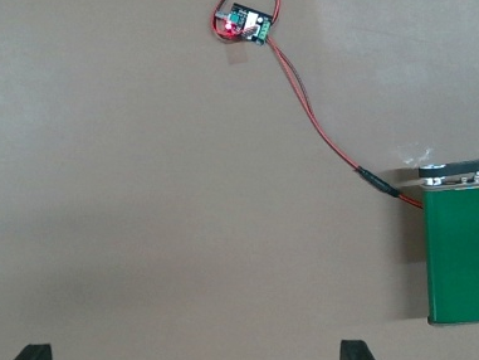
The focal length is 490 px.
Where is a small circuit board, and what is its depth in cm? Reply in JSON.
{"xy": [249, 24], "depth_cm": 56.5}
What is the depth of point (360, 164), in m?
0.589
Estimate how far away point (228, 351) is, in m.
0.619
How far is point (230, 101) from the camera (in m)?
0.585
